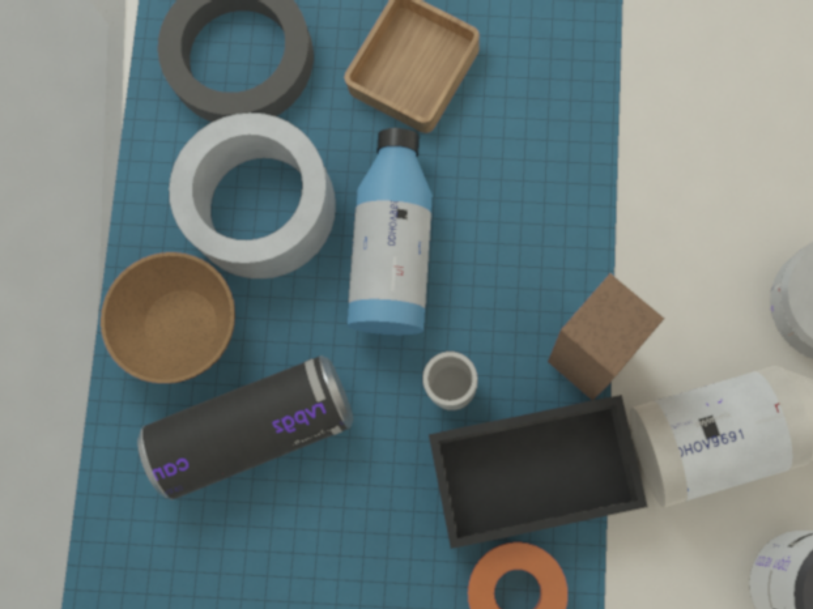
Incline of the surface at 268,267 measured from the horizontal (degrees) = 90
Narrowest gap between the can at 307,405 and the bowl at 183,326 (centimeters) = 1.8
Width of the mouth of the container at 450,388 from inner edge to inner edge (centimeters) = 3.0
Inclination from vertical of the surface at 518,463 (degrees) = 90
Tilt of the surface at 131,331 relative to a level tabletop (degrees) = 51
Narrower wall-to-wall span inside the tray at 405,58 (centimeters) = 6.5
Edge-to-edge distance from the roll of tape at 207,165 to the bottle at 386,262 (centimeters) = 1.9
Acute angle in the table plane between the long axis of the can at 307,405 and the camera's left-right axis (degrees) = 21
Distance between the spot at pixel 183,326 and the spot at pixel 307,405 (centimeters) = 12.5
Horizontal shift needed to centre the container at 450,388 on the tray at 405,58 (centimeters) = 24.1
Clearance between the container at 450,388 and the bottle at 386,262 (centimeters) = 2.3
